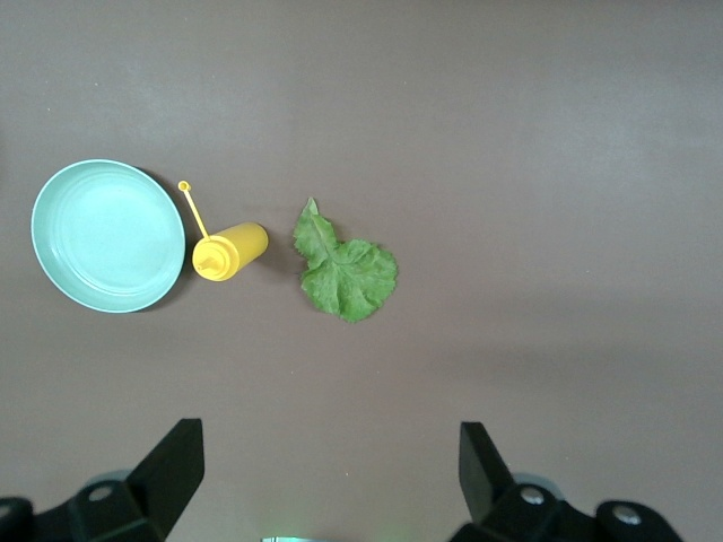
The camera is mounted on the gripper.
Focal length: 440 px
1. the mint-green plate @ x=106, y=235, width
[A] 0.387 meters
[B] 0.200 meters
B
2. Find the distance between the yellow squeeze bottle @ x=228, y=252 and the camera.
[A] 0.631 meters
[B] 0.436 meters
B
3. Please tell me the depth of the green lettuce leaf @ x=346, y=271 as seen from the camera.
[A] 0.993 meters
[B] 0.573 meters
B
